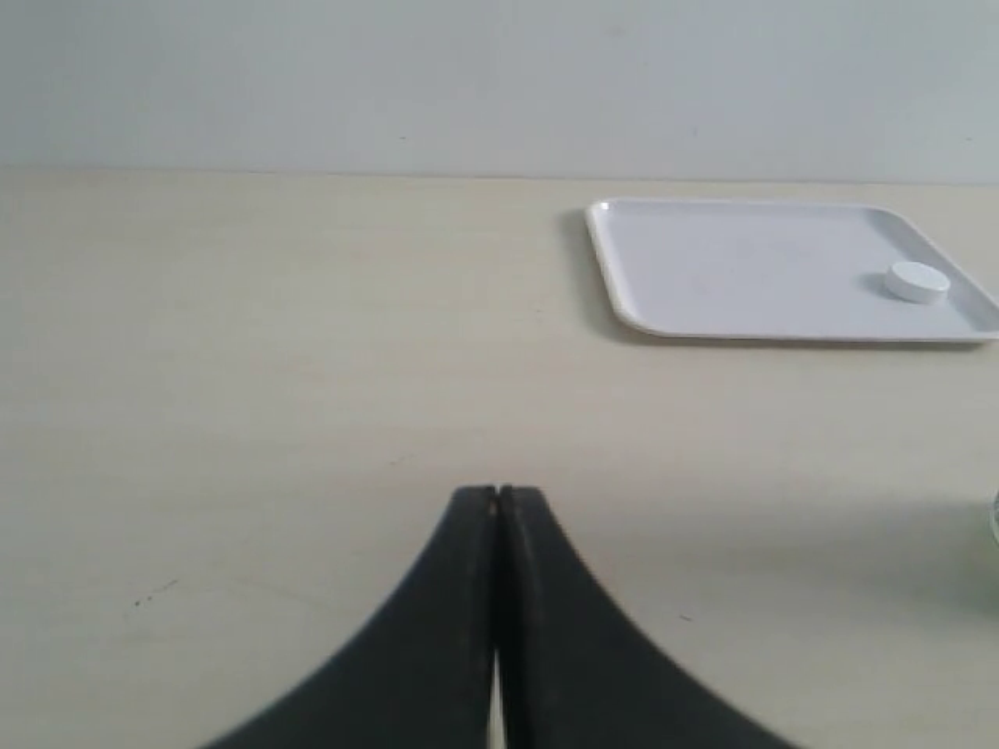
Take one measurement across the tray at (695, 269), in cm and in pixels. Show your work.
True size ≈ 26.1 cm
Edges: (601, 265), (968, 276)
Size in the image = √((968 − 601)² + (276 − 265)²) = 367 px
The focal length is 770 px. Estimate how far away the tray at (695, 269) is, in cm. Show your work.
Depth = focal length × true size / size in the image = 770 × 26.1 / 367 = 54.8 cm
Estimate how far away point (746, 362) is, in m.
0.46
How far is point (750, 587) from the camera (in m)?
0.33
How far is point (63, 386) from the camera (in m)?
0.41
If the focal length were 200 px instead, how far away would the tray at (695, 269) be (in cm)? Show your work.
Depth = focal length × true size / size in the image = 200 × 26.1 / 367 = 14.2 cm
